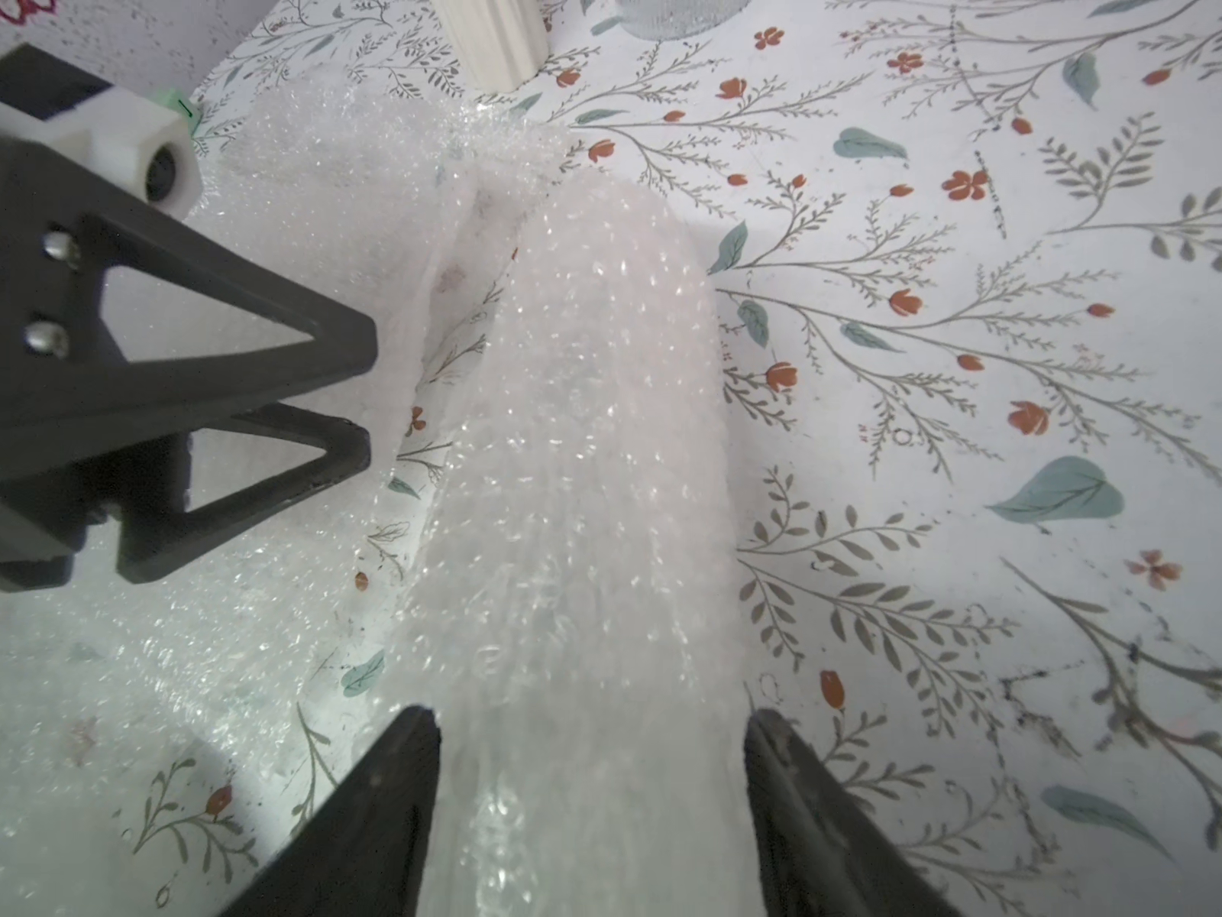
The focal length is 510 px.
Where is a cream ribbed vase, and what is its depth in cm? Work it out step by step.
Pixel: (498, 33)
Opposite edges: (453, 46), (548, 46)
Apparent span = 548 - 453 = 95 px
Real span ≈ 5.9 cm
Distance from the camera = focal length * real span / apparent span = 510 * 5.9 / 95 = 31.7 cm
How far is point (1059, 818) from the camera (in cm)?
12.9
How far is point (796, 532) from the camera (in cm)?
17.3
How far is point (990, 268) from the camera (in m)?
0.193
